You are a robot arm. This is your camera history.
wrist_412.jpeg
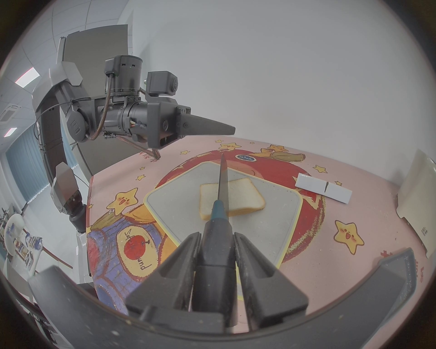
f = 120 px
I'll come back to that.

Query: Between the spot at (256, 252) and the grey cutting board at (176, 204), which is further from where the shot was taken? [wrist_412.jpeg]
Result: The grey cutting board at (176, 204), by depth.
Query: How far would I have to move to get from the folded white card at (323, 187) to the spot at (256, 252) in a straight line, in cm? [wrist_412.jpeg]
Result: I get 21.2 centimeters.
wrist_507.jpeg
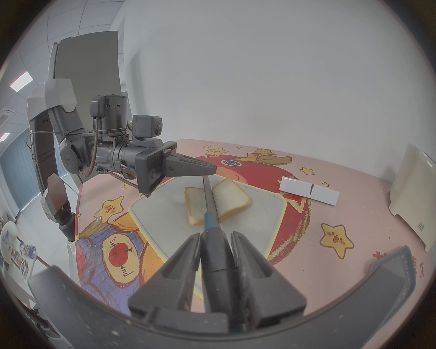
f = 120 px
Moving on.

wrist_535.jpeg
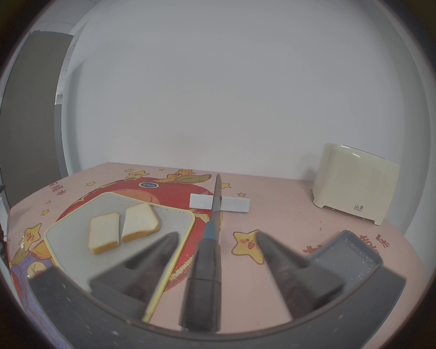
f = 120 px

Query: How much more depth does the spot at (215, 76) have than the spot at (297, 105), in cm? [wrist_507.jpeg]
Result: Depth difference is 10.9 centimeters.
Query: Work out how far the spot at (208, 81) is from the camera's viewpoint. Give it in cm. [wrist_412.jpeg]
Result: It's 46.7 centimeters away.
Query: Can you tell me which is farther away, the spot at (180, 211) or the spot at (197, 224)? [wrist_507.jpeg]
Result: The spot at (180, 211) is more distant.
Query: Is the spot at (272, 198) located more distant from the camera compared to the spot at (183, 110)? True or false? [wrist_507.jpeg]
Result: False
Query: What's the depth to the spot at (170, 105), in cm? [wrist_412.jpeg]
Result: That's 10.8 centimeters.
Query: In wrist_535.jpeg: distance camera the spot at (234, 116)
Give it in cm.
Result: The depth is 37.9 centimeters.
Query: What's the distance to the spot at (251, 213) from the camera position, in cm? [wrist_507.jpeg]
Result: About 17.7 centimeters from the camera.
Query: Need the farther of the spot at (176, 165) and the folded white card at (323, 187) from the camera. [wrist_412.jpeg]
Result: Farther: the spot at (176, 165)
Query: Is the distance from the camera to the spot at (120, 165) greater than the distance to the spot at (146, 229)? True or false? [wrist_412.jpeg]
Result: True
